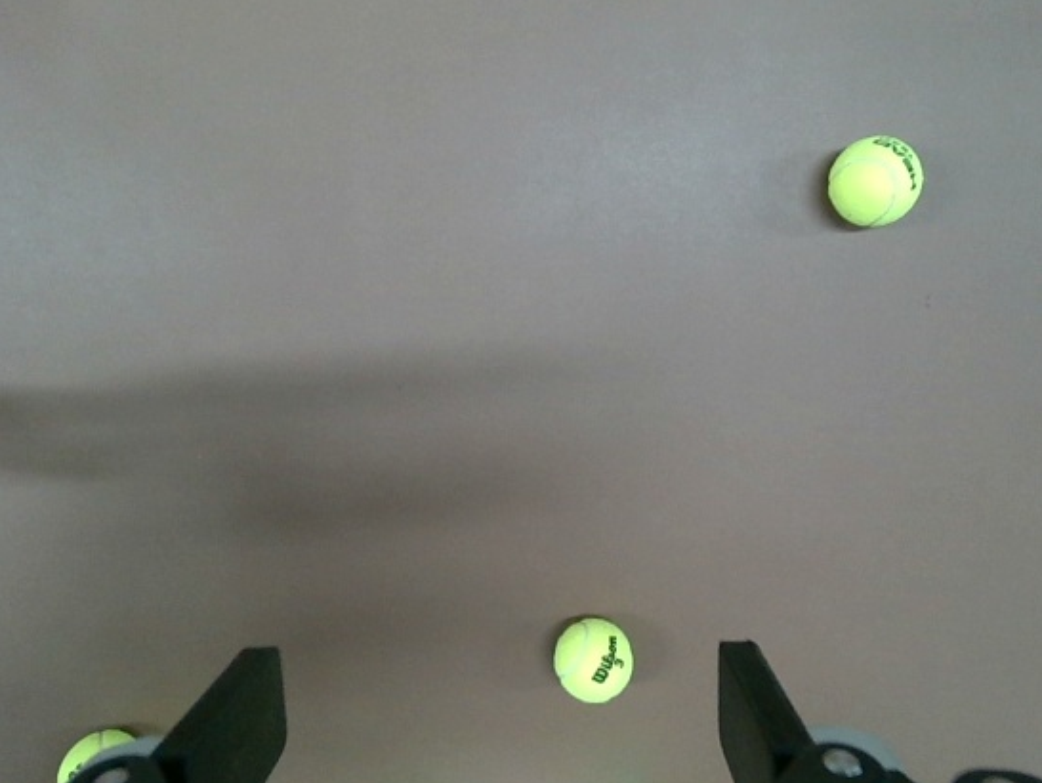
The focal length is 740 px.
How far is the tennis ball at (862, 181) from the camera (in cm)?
52.5
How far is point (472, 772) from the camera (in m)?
0.701
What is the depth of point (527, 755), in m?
0.696
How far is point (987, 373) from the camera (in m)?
0.620
